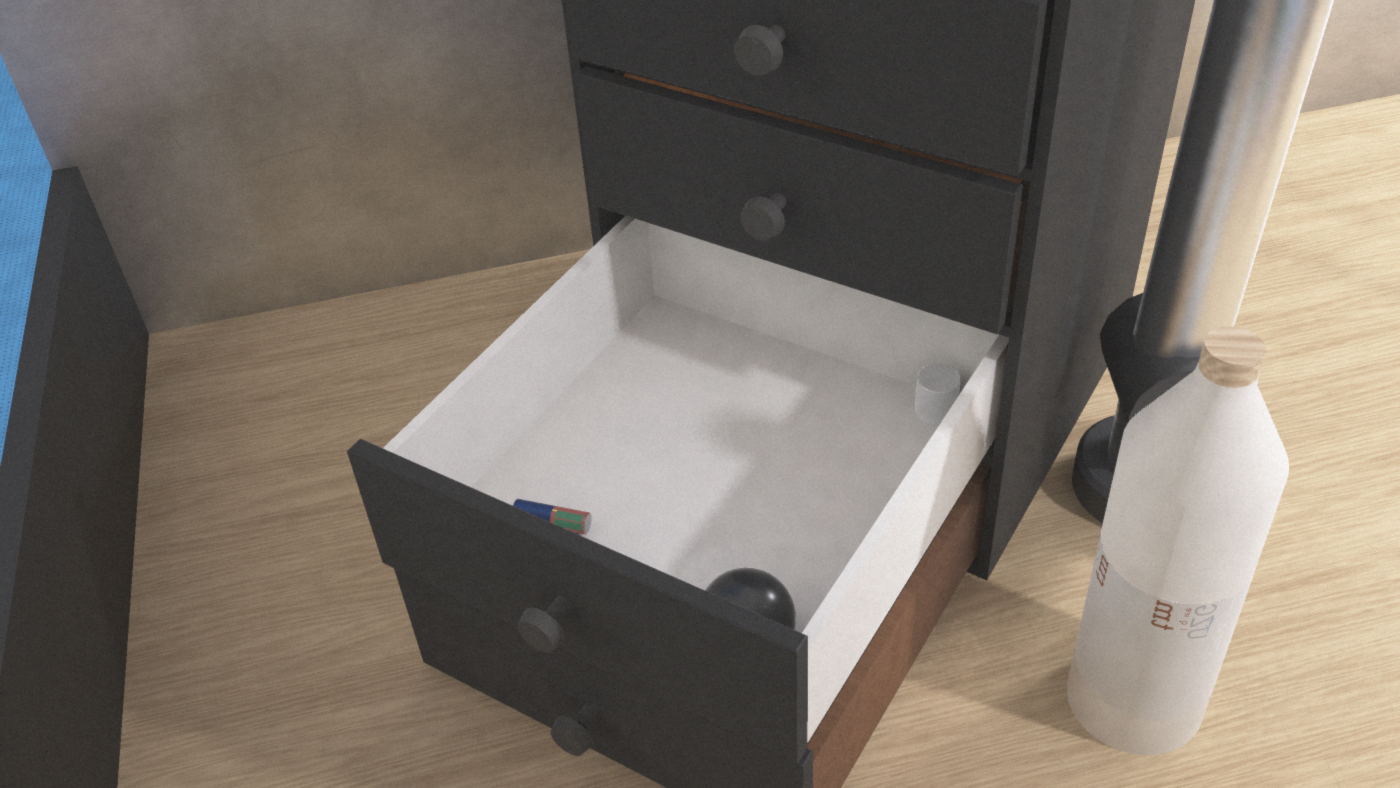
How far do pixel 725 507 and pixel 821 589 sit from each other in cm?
9.0

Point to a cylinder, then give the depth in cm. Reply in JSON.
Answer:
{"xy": [936, 392], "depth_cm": 91.1}

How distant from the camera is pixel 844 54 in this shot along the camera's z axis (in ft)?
2.490

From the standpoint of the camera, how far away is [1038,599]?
38.41 inches

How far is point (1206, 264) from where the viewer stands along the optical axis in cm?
86.3

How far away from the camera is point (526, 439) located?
3.091ft

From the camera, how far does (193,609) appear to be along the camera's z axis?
1.008m

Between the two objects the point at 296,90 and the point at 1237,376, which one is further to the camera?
the point at 296,90

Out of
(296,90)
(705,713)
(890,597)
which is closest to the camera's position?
(705,713)

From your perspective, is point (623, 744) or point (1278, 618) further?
point (1278, 618)

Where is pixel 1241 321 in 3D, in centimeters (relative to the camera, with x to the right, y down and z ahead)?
(46.8, -6.3, 118.3)

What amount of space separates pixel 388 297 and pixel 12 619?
54.2 cm

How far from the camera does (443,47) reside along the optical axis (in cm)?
113.4

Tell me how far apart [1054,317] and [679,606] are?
13.57 inches

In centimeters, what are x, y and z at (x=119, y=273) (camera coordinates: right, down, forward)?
(-50.2, -10.4, 118.5)

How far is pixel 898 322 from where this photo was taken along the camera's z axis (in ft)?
3.062

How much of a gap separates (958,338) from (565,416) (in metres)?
0.275

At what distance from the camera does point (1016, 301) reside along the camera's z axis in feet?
2.682
